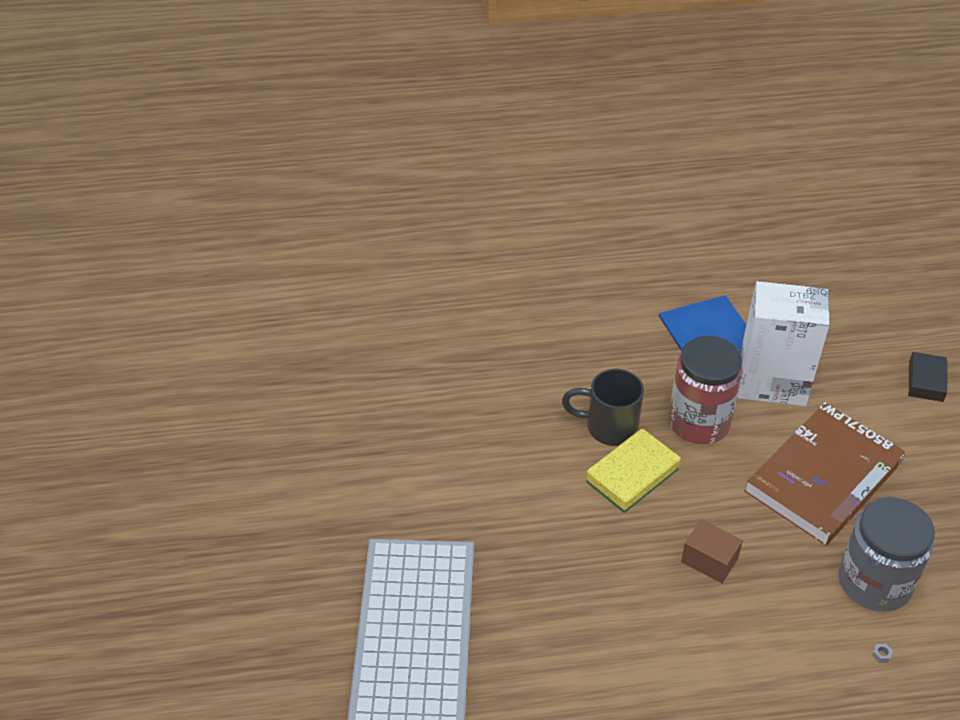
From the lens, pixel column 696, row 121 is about 7 ft away.
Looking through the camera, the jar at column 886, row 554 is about 5 ft away.
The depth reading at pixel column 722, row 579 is 5 ft.
